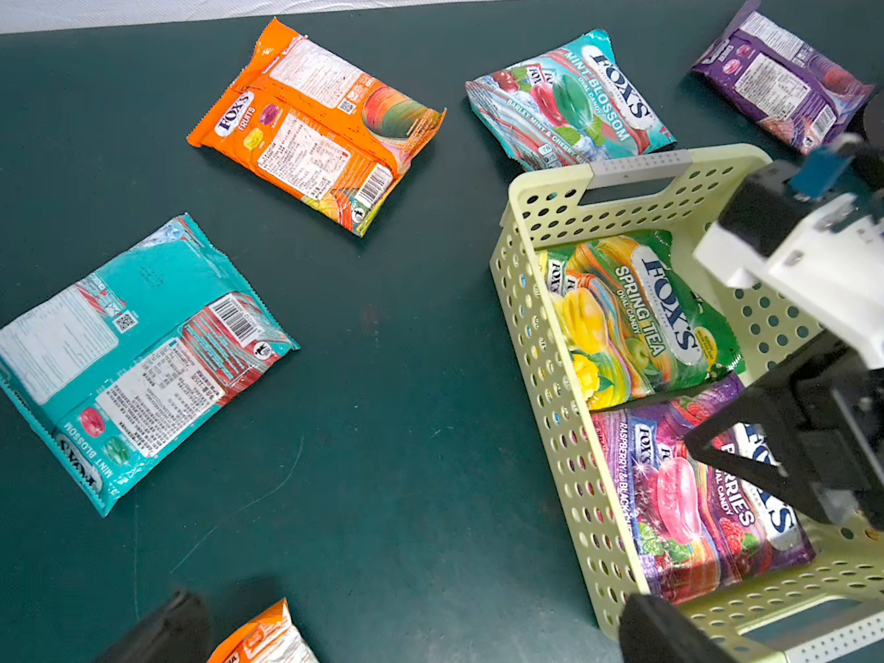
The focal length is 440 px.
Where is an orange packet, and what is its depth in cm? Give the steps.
Position in the image: (327, 132)
Edges: (234, 81), (404, 174)
Span in the image = √((404 - 234)² + (174 - 81)²) = 194 px
Actual span ≈ 16.4 cm
Depth = focal length × actual span / span in the image = 440 × 16.4 / 194 = 37.2 cm
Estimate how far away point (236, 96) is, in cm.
36.5
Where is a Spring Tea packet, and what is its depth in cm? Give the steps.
Position in the image: (648, 338)
Edges: (617, 235), (665, 390)
Span in the image = √((665 - 617)² + (390 - 235)²) = 162 px
Actual span ≈ 12.2 cm
Depth = focal length × actual span / span in the image = 440 × 12.2 / 162 = 33.1 cm
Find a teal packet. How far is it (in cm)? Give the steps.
Position in the image: (116, 366)
Edges: (81, 280), (197, 427)
Span in the image = √((197 - 81)² + (427 - 280)²) = 187 px
Actual span ≈ 12.2 cm
Depth = focal length × actual span / span in the image = 440 × 12.2 / 187 = 28.7 cm
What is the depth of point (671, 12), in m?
0.474
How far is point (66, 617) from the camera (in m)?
0.259
